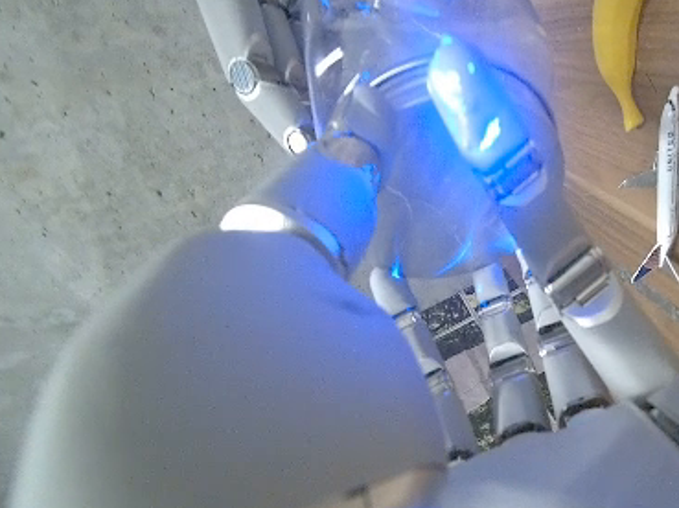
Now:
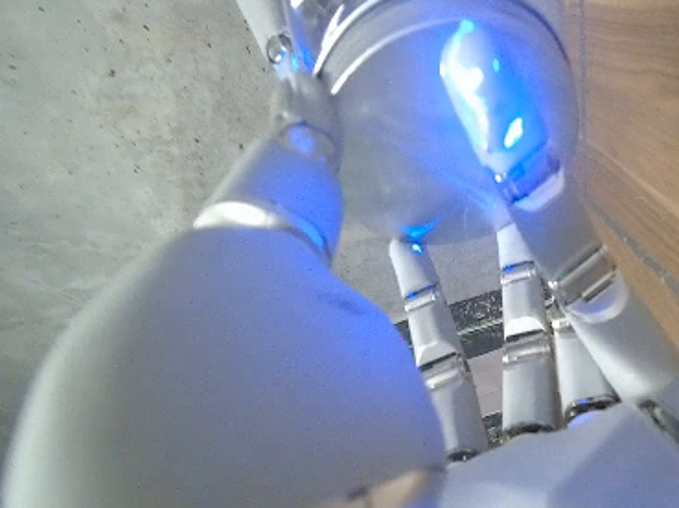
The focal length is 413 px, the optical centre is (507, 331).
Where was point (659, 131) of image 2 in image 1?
[568, 119]
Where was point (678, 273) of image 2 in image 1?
[605, 249]
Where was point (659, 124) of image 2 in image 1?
[566, 112]
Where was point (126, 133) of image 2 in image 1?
[27, 196]
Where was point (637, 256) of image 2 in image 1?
hidden
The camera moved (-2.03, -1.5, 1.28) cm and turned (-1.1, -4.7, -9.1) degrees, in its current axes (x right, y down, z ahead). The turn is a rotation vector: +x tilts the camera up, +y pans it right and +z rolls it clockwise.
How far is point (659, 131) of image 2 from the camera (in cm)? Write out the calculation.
Same point in image 1: (568, 119)
Lens distortion: small, but non-square pixels can throw off triangulation
Depth by eye ≈ 41.3 cm
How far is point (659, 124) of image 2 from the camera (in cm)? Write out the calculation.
Same point in image 1: (566, 112)
Lens distortion: small, but non-square pixels can throw off triangulation
Depth by eye ≈ 41.1 cm
